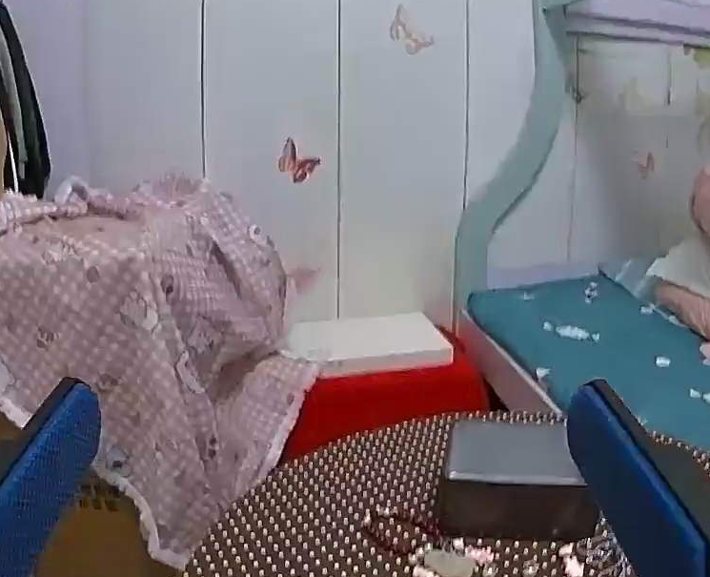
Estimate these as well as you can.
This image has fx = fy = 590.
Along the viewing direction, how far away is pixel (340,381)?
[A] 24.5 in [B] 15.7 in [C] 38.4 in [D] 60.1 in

D

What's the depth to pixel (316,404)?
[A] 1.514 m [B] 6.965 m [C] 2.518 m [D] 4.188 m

A

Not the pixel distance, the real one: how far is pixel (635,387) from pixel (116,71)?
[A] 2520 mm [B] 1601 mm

B

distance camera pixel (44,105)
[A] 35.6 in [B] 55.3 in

B

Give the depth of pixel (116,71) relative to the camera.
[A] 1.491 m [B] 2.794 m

A

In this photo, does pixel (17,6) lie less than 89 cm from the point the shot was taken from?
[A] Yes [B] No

B

